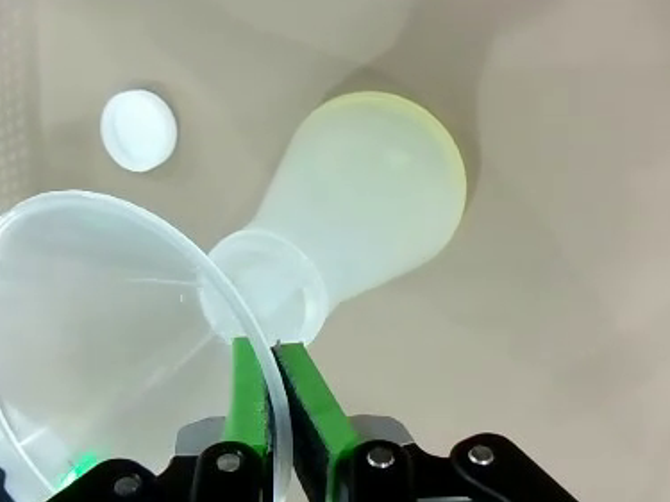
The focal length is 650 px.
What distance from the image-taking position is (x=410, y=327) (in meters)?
0.399

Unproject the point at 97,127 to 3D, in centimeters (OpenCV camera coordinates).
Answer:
(-16.4, -8.5, 42.4)

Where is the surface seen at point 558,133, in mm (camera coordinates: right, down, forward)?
(120, -61, 328)

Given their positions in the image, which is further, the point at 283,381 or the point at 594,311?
the point at 594,311

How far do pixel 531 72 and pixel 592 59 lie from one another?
33 millimetres

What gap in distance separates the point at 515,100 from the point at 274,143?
0.144 meters

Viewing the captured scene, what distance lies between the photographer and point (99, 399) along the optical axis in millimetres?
196

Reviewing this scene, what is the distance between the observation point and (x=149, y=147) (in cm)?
40.8

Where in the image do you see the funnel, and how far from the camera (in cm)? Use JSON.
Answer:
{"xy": [102, 329], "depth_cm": 19.3}

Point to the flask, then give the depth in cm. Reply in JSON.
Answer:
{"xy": [370, 193], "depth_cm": 28.0}

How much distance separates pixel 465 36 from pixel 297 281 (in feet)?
0.575

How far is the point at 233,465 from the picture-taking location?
0.345ft

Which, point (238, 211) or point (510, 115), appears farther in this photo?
point (238, 211)

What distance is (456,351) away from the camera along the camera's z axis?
39.4 cm

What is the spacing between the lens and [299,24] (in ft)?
1.154

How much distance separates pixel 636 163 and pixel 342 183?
0.541 feet

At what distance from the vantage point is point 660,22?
0.289 meters

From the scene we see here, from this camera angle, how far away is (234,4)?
35.9 cm

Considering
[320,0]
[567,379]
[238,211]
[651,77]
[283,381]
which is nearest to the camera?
[283,381]
